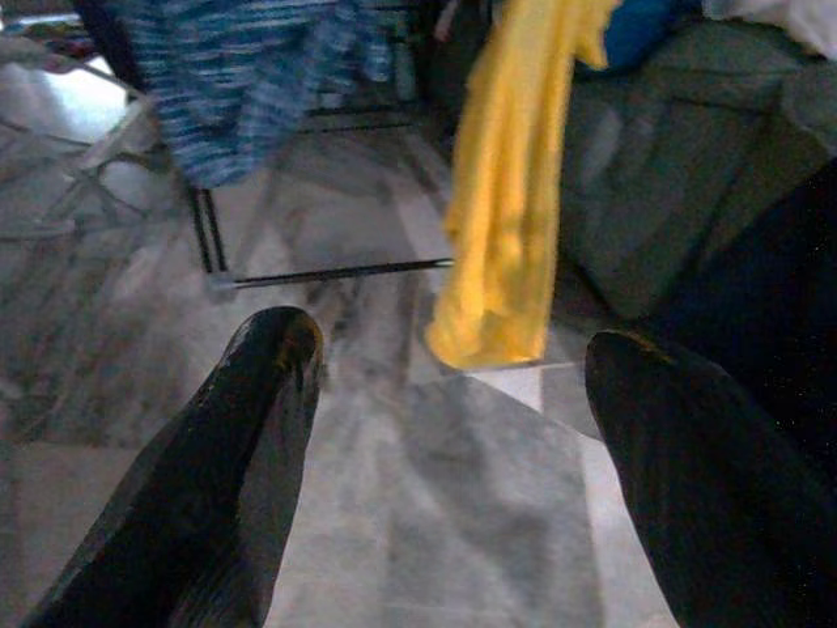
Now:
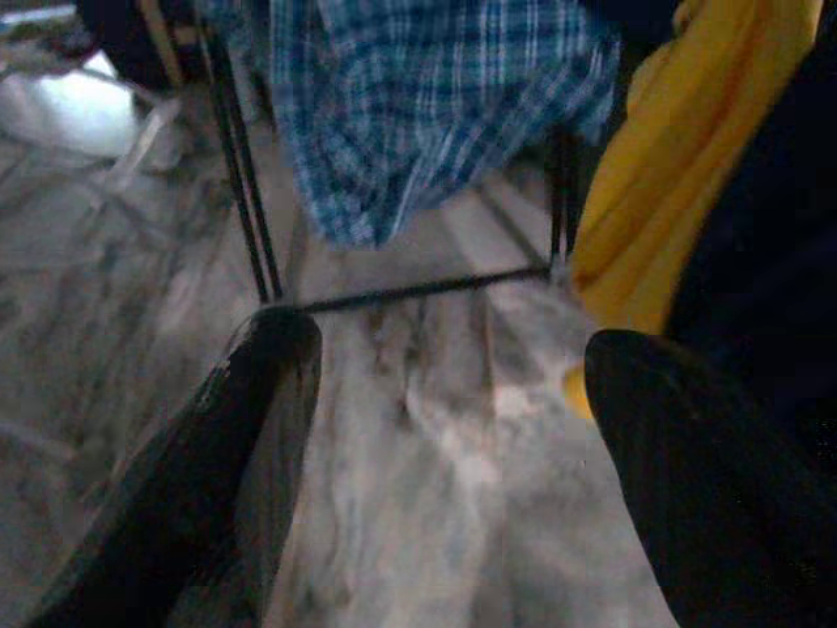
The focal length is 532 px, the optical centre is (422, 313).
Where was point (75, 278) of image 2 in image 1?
[46, 247]
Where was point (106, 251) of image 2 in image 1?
[78, 226]
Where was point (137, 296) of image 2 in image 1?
[100, 265]
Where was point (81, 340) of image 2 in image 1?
[44, 301]
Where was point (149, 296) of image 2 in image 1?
[111, 266]
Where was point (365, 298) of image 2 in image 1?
[306, 277]
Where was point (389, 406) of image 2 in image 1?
hidden
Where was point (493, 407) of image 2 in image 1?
[406, 375]
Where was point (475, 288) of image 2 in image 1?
[406, 272]
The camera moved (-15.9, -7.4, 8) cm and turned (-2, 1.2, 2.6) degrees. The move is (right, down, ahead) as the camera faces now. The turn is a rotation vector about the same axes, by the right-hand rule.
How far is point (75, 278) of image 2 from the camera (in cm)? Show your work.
Same point in image 1: (46, 247)
Lens distortion: small
With the camera's turn undone = (46, 247) rotated by (2, -1.2, -2.6) degrees = (24, 245)
Shift in x = 24 − 75 = -51 px
Pixels from centre = 24 − 422 = -398 px
Depth = (focal length × move right − pixels from centre × move ahead) ÷ shift = (532 × (-15.9) − (-398) × 8) ÷ (-51) = (-8458.8 − (-3184)) ÷ (-51) = -5274.8 ÷ (-51) = 103.4 cm
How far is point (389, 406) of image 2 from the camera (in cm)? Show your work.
Same point in image 1: hidden, so can't triangulate
Estimated depth ≈ 85.8 cm
